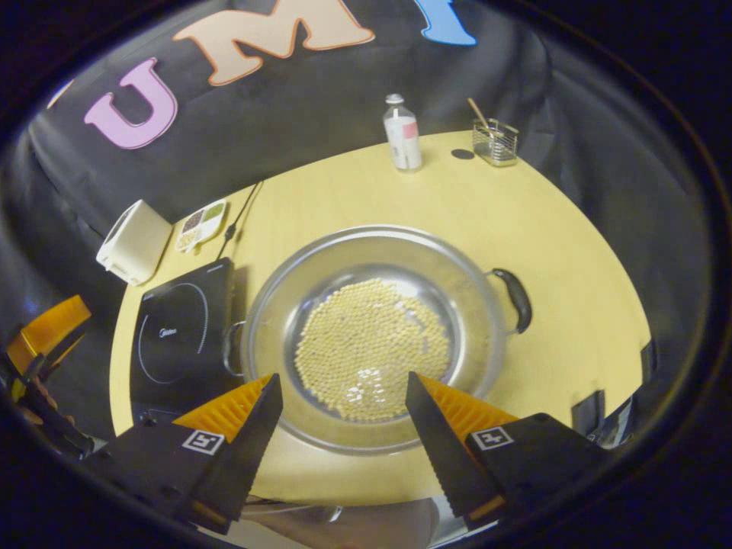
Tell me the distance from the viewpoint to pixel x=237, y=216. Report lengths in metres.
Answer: 0.513 metres
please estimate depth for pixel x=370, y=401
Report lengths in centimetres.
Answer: 24.5 centimetres
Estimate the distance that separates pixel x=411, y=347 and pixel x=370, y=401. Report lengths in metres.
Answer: 0.086 metres
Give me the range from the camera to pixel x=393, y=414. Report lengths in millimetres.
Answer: 232 millimetres
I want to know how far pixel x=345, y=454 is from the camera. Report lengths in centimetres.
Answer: 18.5 centimetres
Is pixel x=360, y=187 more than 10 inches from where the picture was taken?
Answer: Yes
